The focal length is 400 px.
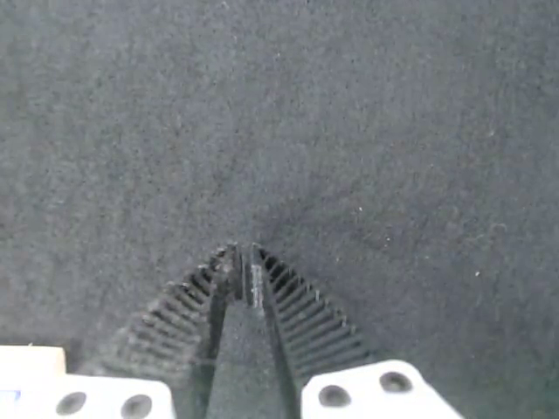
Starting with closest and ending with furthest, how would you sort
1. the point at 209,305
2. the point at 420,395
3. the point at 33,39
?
1. the point at 420,395
2. the point at 209,305
3. the point at 33,39

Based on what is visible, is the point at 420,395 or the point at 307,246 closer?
the point at 420,395

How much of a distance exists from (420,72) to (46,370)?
157 millimetres

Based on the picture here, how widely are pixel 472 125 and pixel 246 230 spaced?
0.279ft

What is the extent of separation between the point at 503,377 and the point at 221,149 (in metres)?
0.131

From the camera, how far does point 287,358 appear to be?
0.084 meters

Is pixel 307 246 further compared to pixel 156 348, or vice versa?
pixel 307 246

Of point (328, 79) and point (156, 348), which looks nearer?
point (156, 348)

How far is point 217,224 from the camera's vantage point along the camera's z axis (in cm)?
13.3

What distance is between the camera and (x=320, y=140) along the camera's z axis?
0.436ft

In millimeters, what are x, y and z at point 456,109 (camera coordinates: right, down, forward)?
(62, -32, 135)

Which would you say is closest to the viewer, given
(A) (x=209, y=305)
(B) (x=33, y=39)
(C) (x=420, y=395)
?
(C) (x=420, y=395)

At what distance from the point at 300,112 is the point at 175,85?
41mm

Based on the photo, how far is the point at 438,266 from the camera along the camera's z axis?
140 millimetres

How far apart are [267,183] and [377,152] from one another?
0.039m

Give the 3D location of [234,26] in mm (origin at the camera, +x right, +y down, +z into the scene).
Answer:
(-13, -57, 127)

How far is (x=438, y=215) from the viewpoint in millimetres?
138

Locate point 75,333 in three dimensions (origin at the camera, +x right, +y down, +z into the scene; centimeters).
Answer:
(-6.7, 4.4, 13.4)

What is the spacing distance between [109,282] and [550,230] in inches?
6.09

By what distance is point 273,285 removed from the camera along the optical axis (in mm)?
107

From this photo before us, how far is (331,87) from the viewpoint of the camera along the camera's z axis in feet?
0.431

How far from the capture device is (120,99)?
128 millimetres

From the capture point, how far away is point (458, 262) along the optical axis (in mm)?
140
